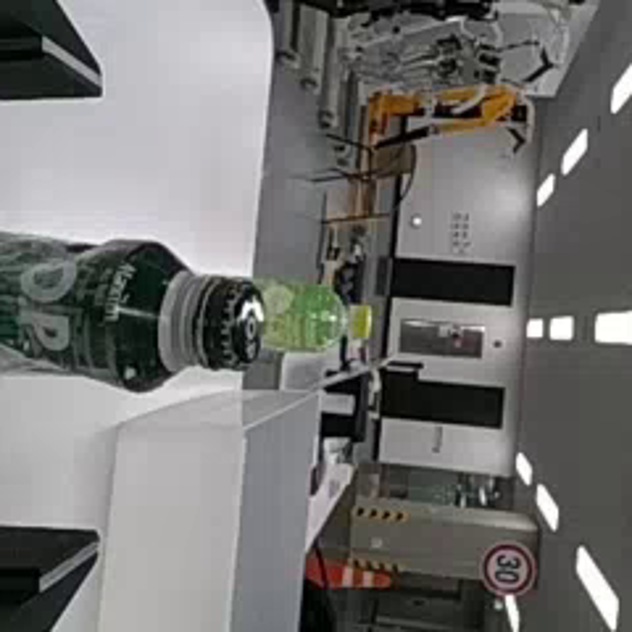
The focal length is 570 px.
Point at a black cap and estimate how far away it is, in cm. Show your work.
Pixel: (233, 312)
Opposite edges: (229, 366), (237, 279)
Span in the image = √((237 − 229)² + (366 − 279)²) = 87 px
Real span ≈ 3.5 cm
Depth = focal length × real span ÷ span in the image = 570 × 3.5 ÷ 87 = 22.9 cm
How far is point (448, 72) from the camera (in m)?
4.21
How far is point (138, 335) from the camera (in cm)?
21.2
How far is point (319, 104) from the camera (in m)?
4.42
